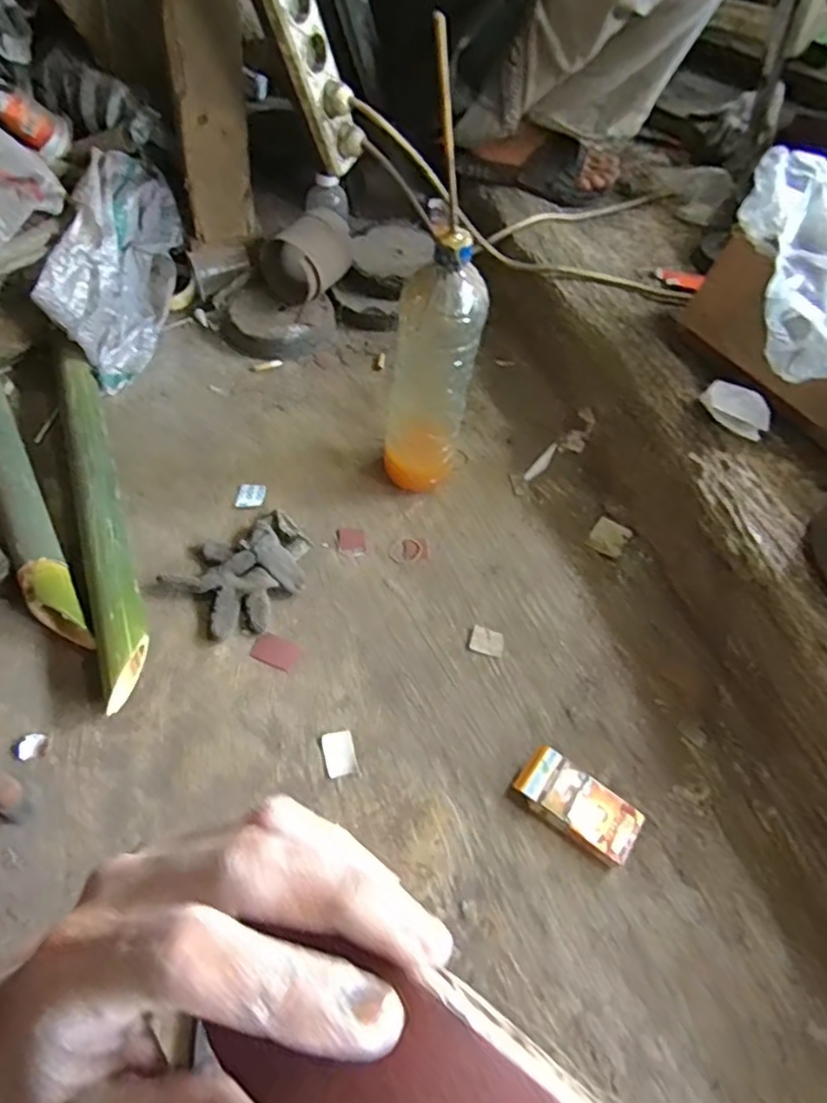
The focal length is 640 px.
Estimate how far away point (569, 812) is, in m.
0.570
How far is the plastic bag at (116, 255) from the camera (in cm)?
86.8
